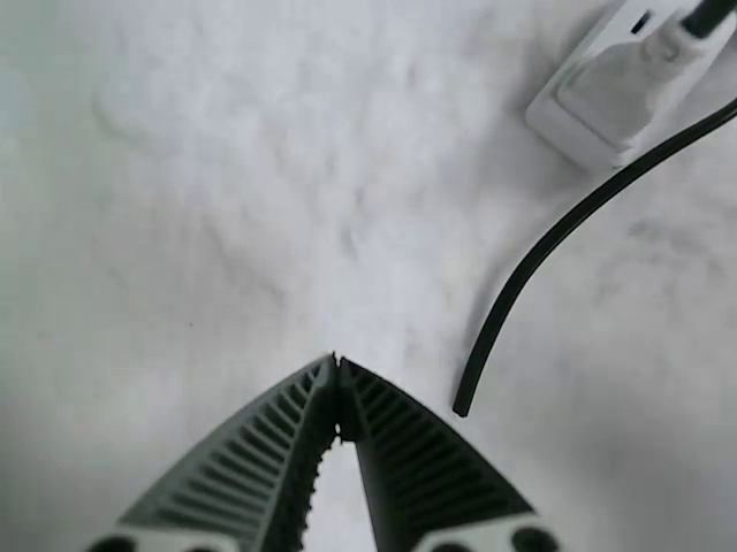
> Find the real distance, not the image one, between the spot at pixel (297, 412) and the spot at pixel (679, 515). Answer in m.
0.133 m
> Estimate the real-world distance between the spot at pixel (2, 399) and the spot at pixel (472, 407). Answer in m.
0.152 m
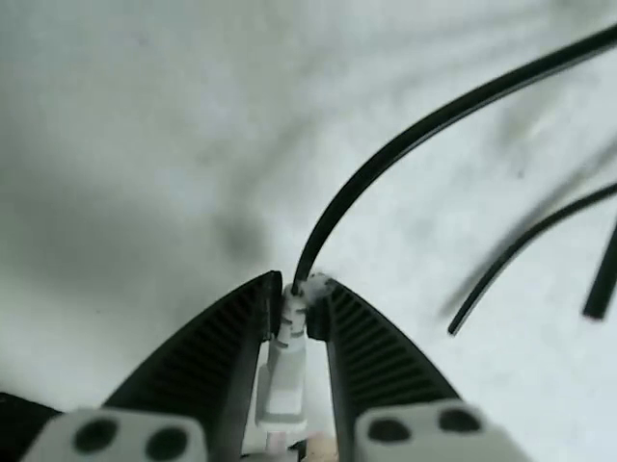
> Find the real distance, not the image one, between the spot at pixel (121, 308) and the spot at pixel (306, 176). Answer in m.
0.087 m
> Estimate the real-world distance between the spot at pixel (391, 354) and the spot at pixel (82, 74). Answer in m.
0.102 m
